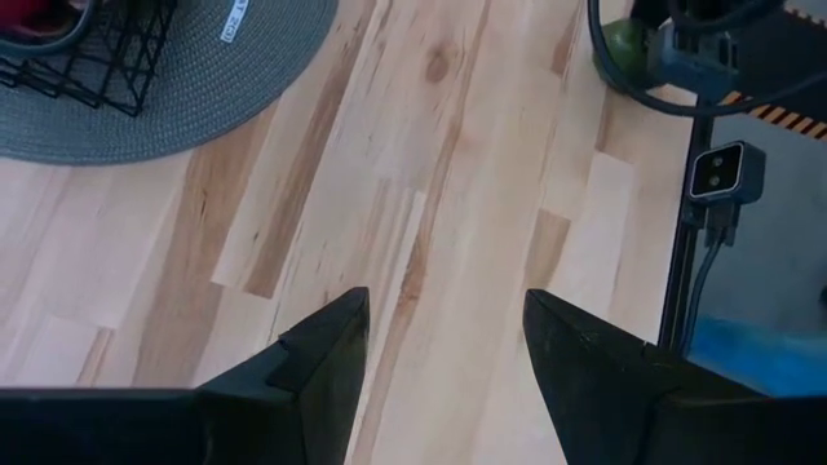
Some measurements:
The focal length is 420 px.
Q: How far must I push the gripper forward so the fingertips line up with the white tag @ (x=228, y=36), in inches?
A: Approximately 9.9in
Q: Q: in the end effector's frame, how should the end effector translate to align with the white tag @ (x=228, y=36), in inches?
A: 6.1in to the left / 3.6in up
